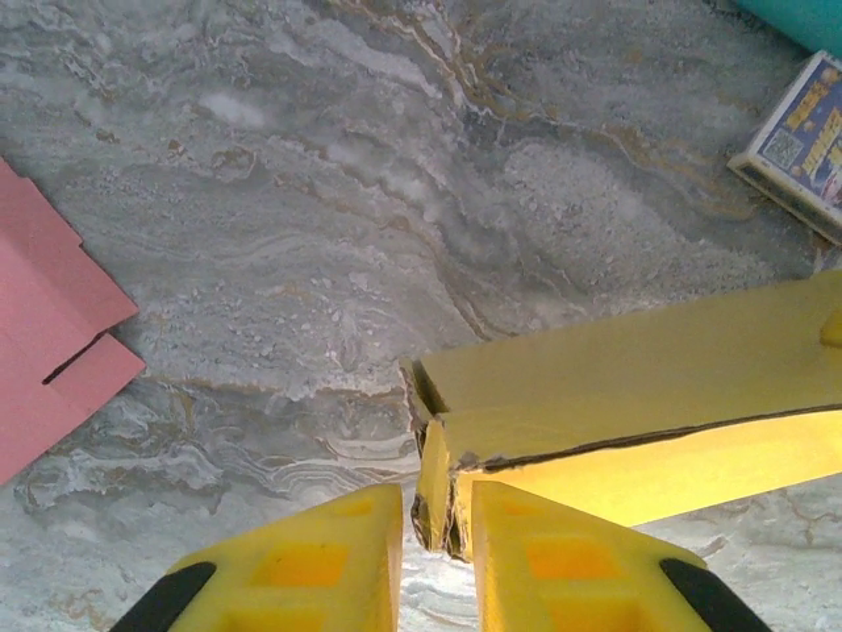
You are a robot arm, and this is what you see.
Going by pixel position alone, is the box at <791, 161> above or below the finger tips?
In the image, the box at <791, 161> is above the finger tips.
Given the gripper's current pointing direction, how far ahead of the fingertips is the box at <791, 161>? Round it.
Close to 7 inches.
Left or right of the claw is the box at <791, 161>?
Right, no doubt.
